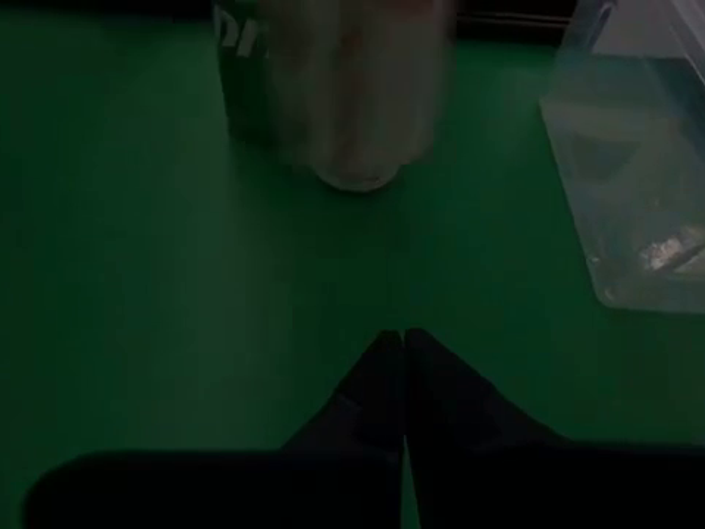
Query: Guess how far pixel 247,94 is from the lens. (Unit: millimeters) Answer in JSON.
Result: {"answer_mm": 314}
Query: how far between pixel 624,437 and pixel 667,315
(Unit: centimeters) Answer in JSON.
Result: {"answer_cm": 9.4}
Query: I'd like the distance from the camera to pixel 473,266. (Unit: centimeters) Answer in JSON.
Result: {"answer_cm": 31.5}
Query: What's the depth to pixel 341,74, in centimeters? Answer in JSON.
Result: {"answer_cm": 24.2}
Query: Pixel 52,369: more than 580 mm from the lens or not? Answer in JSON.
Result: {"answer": false}
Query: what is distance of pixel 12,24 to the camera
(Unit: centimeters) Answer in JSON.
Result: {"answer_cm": 39.8}
